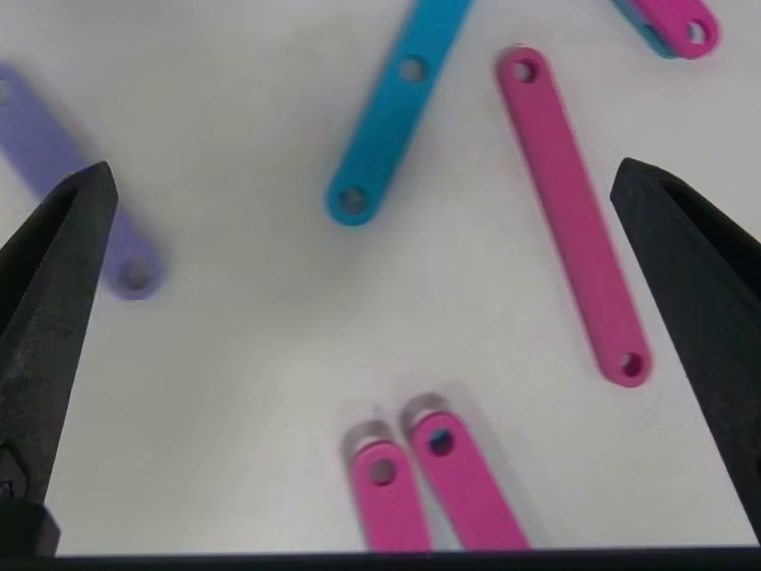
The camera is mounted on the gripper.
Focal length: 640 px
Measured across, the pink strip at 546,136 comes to 1.9cm.
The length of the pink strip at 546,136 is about 12.7cm.
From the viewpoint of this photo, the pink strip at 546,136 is 22.8cm away.
